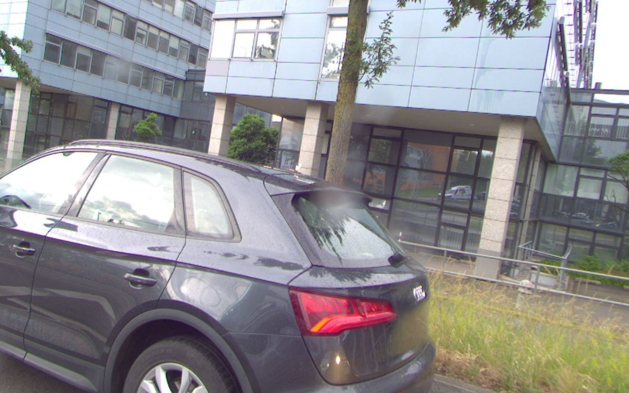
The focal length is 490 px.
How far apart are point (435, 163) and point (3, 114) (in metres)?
38.6

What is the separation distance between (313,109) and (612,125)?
23.5 metres

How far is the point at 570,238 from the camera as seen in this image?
96.2ft

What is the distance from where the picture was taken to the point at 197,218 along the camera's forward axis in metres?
2.59

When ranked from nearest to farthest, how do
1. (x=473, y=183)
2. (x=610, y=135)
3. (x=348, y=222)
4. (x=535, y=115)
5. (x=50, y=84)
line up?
(x=348, y=222), (x=535, y=115), (x=473, y=183), (x=610, y=135), (x=50, y=84)

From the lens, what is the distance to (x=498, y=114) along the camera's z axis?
1657 cm

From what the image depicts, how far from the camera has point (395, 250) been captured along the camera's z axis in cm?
284

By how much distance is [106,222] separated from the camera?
2.94m

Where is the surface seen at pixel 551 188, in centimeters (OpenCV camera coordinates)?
(1365, -45, 2988)

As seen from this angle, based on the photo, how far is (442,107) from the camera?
1739 centimetres

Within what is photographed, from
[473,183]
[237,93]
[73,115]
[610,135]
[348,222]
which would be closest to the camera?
[348,222]

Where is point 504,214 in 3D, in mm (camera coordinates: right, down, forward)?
(6229, 589, 16932)

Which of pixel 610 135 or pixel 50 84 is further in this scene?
pixel 50 84

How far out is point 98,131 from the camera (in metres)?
36.4

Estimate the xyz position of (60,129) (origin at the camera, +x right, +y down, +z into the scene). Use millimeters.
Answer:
(-20475, -5222, 37232)

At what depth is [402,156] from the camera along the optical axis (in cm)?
2451

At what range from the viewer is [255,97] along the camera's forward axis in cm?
2148

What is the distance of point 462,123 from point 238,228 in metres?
18.8

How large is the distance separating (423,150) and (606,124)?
11982 mm

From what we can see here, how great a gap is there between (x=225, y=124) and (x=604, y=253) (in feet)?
71.8

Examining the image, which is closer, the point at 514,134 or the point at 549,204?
the point at 514,134

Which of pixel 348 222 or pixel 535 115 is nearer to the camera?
pixel 348 222

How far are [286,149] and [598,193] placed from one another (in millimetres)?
17491
